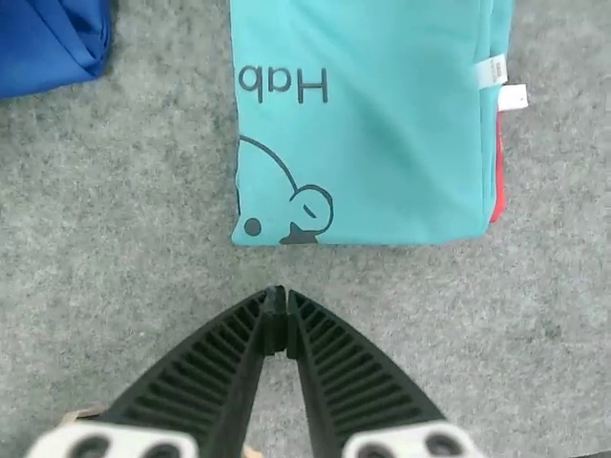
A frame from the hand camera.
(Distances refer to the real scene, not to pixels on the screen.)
> How far do you reckon the point at (527, 247) is from the point at (342, 278)?
13.1cm
> What's the distance from my viewpoint to the point at (169, 297)?
26.3cm
> What's the distance to the point at (114, 330) from the camera position?
26.0cm
> Please give distance of the point at (278, 134) from the point at (114, 330).
15.2cm
> Which sits closer to the camera, the point at (298, 383) or the point at (278, 134), in this frame?
The point at (278, 134)
